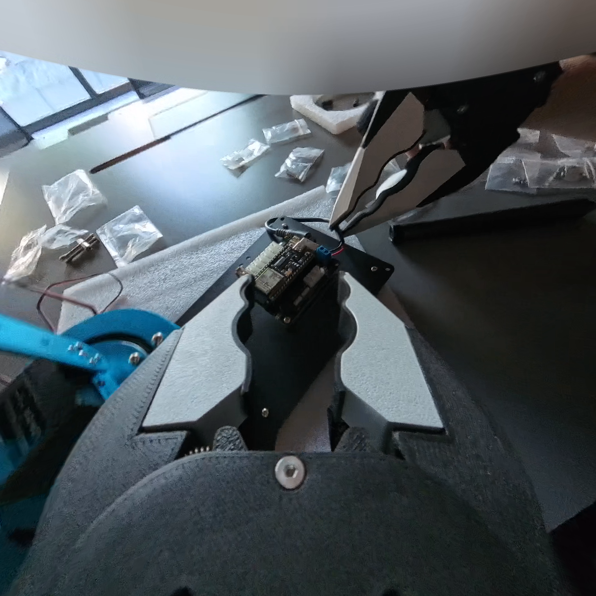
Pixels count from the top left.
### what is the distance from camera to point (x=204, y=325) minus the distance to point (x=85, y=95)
about -237.2cm

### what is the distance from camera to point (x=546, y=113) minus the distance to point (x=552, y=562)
about 15.1cm

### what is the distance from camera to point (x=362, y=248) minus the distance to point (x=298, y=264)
about 4.2cm

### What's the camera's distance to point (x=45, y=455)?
about 9.5cm

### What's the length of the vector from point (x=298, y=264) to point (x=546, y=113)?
about 22.4cm

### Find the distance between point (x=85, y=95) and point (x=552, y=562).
about 382.6cm

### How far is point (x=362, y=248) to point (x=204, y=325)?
about 17.9cm

